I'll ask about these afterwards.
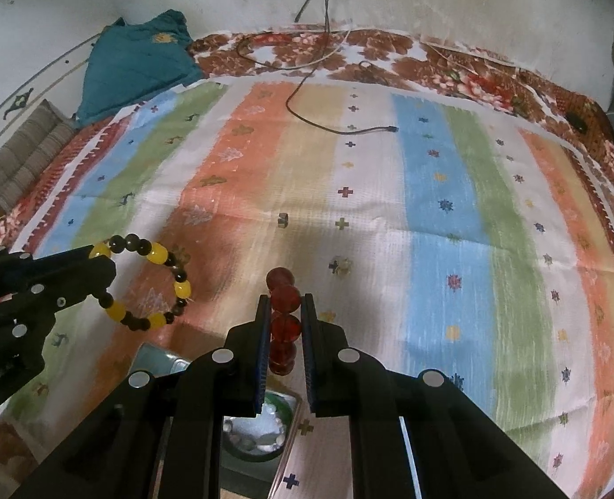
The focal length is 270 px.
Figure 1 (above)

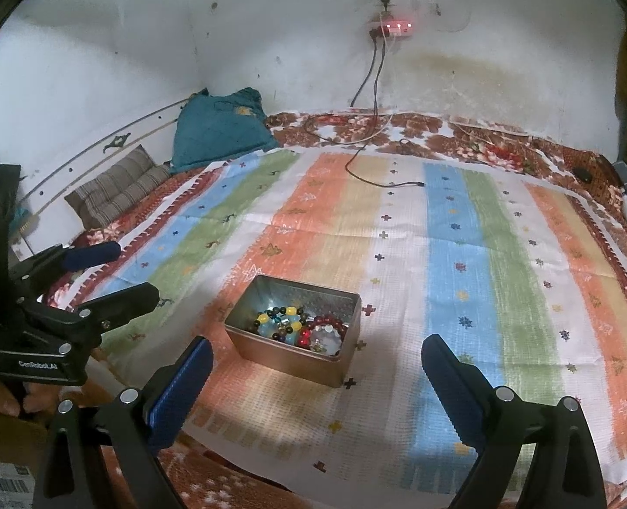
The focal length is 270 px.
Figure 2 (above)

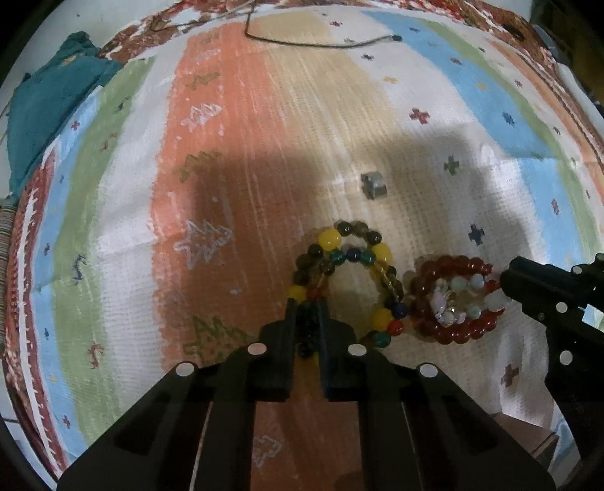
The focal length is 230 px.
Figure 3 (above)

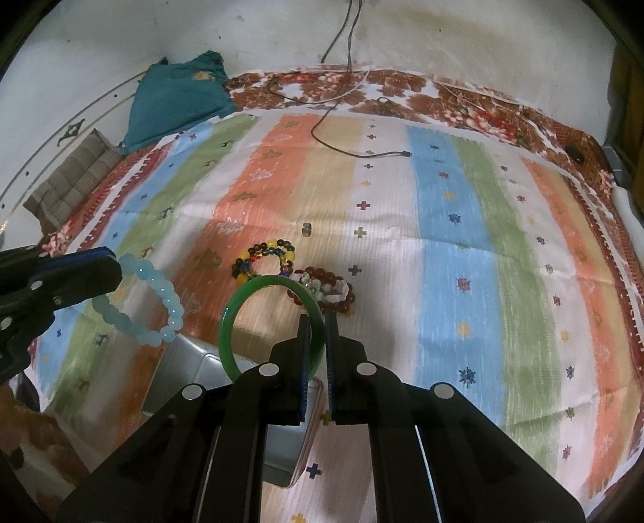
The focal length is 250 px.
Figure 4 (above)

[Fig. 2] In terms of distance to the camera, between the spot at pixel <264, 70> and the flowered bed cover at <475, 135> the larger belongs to the spot at pixel <264, 70>.
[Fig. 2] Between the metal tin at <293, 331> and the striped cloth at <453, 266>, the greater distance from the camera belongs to the striped cloth.
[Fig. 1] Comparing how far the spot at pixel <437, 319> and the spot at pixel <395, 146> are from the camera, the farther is the spot at pixel <395, 146>.
